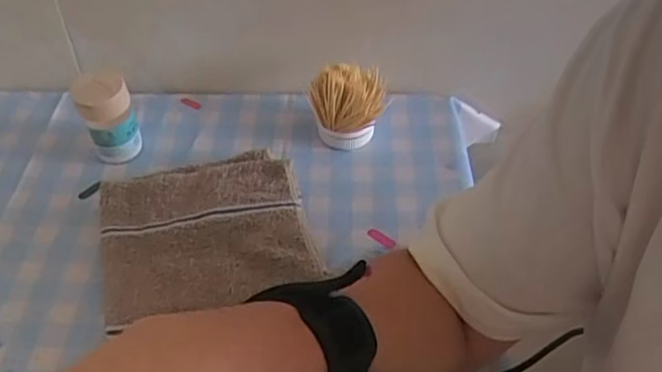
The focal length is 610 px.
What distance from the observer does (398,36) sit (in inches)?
26.64

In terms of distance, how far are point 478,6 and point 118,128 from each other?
1.299ft

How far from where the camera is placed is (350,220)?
1.819 feet

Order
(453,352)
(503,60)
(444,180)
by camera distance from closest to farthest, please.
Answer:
(453,352) → (444,180) → (503,60)

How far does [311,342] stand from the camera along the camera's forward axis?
0.27 meters

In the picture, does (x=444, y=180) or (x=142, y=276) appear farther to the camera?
(x=444, y=180)

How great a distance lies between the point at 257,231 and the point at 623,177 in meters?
0.30

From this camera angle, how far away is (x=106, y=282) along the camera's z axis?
481mm

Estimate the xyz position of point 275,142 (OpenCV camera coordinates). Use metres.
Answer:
(-0.056, -0.044, 0.614)

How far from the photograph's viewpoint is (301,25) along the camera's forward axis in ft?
2.13

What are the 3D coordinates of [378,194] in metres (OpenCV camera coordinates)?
(0.045, 0.008, 0.577)

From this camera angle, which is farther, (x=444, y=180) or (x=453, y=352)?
(x=444, y=180)

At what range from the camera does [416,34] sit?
26.81 inches

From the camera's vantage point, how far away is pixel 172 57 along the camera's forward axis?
70.6 centimetres

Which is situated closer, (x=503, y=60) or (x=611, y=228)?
(x=611, y=228)

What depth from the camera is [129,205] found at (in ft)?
1.74

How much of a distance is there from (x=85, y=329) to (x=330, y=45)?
392mm

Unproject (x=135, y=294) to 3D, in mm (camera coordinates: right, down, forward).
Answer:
(-150, 83, 464)

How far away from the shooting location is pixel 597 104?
28.1cm

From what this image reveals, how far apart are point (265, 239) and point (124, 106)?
0.19 meters

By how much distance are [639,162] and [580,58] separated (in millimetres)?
62

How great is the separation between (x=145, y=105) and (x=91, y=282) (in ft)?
0.77

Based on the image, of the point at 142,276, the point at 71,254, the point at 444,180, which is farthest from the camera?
the point at 444,180
